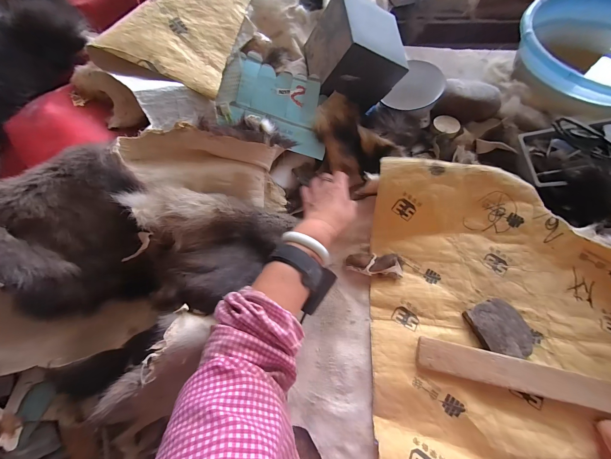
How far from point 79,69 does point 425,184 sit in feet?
1.917

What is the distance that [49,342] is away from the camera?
1.080 ft

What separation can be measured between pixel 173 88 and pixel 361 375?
51.6 centimetres

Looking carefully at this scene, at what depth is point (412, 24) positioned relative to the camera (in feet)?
2.783

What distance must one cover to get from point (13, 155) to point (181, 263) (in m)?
0.273

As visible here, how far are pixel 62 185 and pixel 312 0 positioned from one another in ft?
1.864

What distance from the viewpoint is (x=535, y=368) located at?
37.5 centimetres

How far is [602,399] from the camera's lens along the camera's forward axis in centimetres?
36.2

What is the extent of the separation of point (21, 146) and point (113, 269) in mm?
208

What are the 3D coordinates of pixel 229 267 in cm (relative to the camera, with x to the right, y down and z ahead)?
(-10.5, 5.2, 36.5)

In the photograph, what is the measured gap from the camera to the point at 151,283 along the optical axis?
0.343m

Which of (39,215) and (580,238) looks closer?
(39,215)

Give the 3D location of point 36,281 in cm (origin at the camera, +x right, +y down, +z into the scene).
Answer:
(-29.4, 5.7, 29.0)

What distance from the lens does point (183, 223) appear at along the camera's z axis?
1.068ft

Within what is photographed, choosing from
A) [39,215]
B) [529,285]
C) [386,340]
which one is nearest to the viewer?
[39,215]

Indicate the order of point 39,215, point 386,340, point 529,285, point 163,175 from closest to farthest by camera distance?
point 39,215
point 163,175
point 386,340
point 529,285

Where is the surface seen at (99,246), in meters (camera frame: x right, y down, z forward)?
(-0.259, 0.021, 0.332)

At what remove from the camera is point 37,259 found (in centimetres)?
29.4

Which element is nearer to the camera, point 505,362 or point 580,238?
point 505,362

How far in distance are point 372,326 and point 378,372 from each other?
0.066 m

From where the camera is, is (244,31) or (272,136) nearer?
(272,136)

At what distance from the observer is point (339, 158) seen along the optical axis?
510mm

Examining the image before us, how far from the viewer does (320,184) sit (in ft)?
1.468
